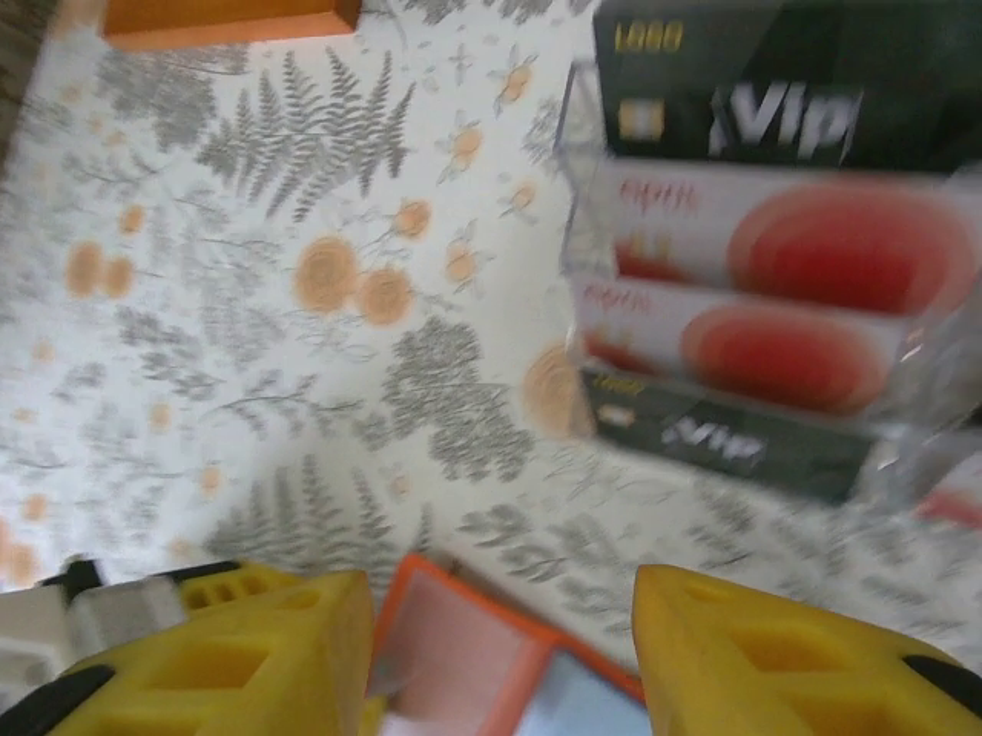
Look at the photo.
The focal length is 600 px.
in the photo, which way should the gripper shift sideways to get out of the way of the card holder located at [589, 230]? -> left
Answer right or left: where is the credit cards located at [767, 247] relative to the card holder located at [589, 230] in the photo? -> right
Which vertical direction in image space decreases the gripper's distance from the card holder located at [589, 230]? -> up
